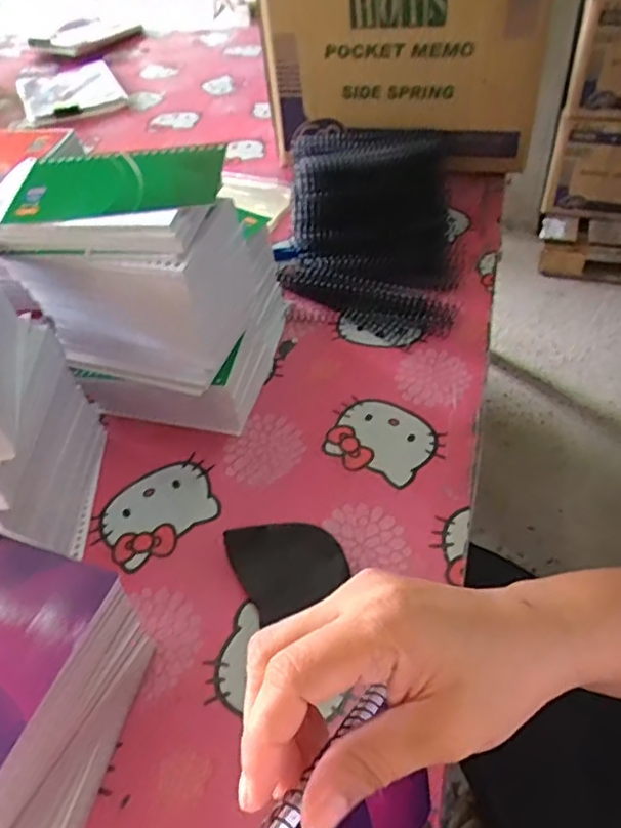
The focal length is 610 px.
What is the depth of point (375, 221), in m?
0.60
